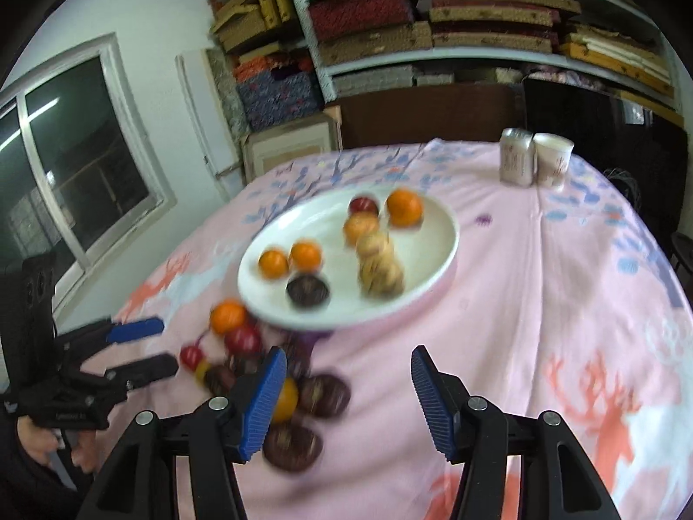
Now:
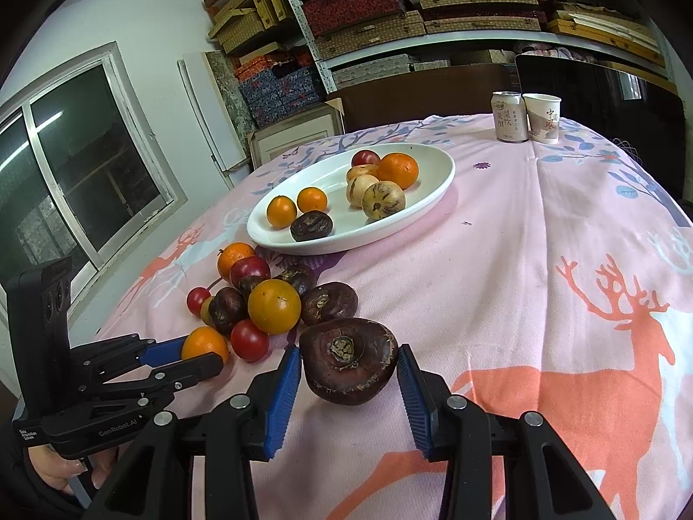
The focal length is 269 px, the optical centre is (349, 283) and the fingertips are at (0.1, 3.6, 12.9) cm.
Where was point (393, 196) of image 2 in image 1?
[391, 275]
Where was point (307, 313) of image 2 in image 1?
[302, 402]
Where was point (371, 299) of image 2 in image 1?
[364, 387]
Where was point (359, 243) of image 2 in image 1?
[354, 323]
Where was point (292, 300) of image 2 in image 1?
[288, 388]
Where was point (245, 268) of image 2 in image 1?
[238, 338]
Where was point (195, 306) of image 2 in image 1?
[189, 364]
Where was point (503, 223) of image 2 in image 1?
[500, 310]
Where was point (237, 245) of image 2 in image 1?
[229, 305]
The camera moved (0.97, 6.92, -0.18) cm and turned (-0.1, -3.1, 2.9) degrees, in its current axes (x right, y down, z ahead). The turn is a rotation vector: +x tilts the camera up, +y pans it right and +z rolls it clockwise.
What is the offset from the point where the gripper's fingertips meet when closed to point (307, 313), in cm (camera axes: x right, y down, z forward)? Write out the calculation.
In image 1: (302, 402)
Lens distortion: too large to triangulate
Estimated depth ≈ 18.4 cm
Right of the camera = (x - centre x) * depth / focal length = (307 - 349) * 18.4 / 269 = -2.9 cm
Down from the camera = (y - centre y) * depth / focal length = (313 - 283) * 18.4 / 269 = 2.1 cm
From the fingertips = (right, down, depth) - fingertips = (-2.9, 2.1, 18.4) - (0.1, 3.6, 12.9) = (-3.0, -1.5, 5.5) cm
Between the fingers? no
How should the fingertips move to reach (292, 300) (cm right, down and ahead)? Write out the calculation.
In image 1: (288, 388)
Lens distortion: too large to triangulate
Estimated depth ≈ 17.5 cm
Right of the camera = (x - centre x) * depth / focal length = (292 - 349) * 17.5 / 269 = -3.7 cm
Down from the camera = (y - centre y) * depth / focal length = (300 - 283) * 17.5 / 269 = 1.1 cm
From the fingertips = (right, down, depth) - fingertips = (-3.7, 1.1, 17.5) - (0.1, 3.6, 12.9) = (-3.8, -2.5, 4.6) cm
Between the fingers? no
